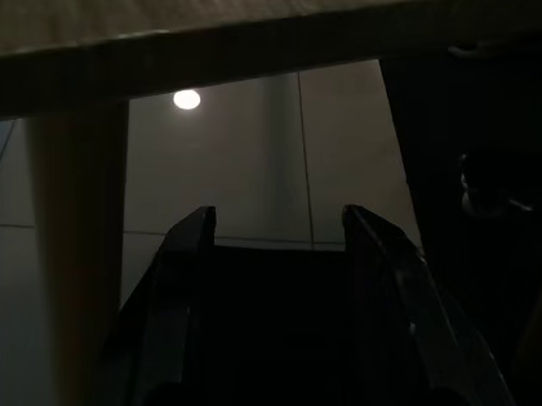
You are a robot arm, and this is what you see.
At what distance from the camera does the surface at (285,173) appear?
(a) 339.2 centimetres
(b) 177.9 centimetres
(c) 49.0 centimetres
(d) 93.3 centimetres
(d) 93.3 centimetres
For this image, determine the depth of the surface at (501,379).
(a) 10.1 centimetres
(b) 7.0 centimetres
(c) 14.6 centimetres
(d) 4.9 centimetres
(b) 7.0 centimetres
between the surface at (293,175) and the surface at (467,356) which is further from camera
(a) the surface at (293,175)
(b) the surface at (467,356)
(a) the surface at (293,175)
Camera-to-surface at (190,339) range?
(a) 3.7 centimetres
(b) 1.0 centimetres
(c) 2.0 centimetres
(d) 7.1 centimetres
(d) 7.1 centimetres
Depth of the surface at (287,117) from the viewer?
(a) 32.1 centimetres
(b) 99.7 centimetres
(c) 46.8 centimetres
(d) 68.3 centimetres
(b) 99.7 centimetres
